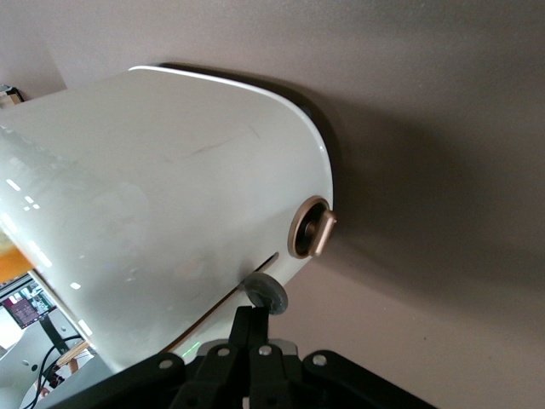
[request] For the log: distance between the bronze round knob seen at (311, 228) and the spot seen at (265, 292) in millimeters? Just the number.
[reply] 58
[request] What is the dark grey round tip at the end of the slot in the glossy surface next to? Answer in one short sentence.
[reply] It is next to the black gripper, just above its middle.
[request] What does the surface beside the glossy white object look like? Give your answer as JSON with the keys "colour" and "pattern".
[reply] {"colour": "pinkish beige", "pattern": "plain"}
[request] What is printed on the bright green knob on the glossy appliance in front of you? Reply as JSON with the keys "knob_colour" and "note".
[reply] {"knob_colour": "copper or bronze", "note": "The knob is not bright green, and no print can be made out on it."}
